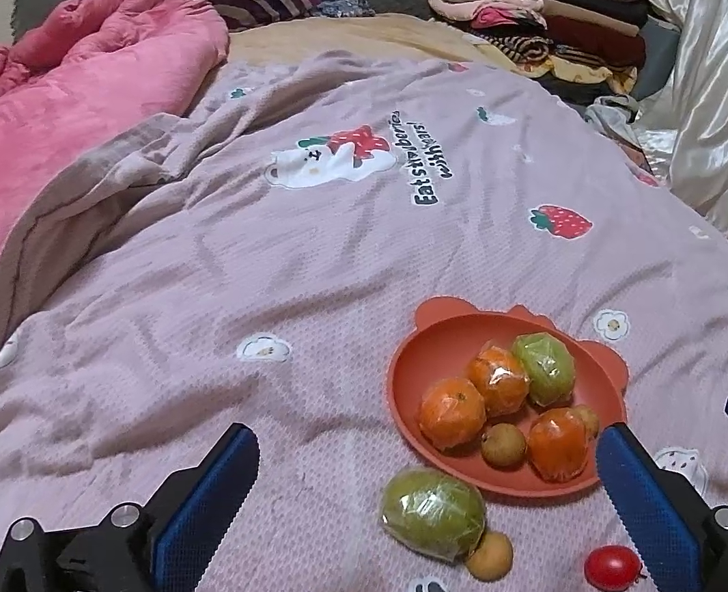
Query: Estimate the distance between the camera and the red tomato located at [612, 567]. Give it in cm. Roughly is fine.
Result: 16 cm
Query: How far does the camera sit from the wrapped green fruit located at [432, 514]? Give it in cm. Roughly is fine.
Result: 18 cm
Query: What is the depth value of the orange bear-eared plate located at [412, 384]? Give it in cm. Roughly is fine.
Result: 26 cm
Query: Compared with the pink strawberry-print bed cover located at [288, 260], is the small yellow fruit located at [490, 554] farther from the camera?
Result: No
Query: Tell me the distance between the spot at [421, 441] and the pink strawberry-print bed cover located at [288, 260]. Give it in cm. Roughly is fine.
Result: 17 cm
